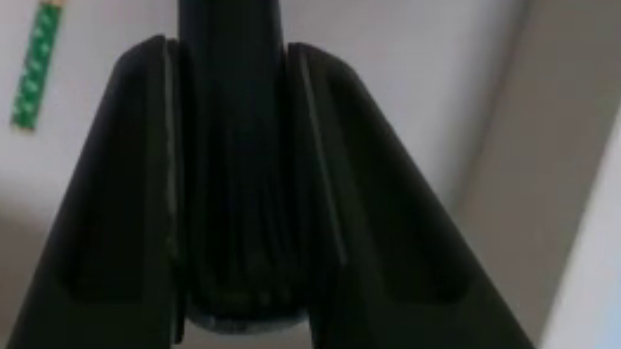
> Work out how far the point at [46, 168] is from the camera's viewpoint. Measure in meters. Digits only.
0.410
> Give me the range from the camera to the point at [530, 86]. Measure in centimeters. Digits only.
39.5
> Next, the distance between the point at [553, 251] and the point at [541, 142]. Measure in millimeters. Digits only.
61
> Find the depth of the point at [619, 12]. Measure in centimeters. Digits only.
33.6
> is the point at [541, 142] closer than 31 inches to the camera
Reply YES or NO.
YES
